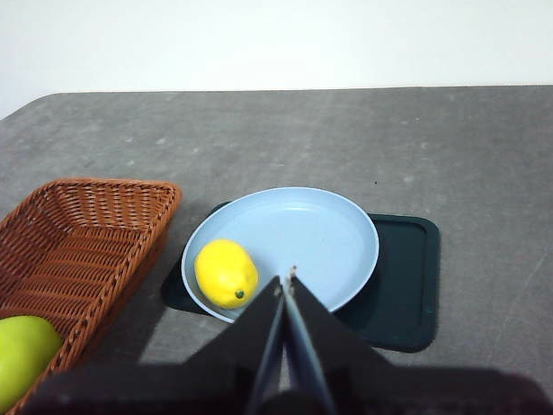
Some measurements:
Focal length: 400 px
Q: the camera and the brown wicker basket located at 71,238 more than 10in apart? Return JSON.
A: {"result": true}
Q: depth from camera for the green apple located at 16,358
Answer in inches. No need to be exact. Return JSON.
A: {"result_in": 12}
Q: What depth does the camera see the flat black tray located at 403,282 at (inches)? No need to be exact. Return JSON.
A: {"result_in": 15}
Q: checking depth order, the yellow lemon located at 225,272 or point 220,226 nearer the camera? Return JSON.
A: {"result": "yellow lemon located at 225,272"}
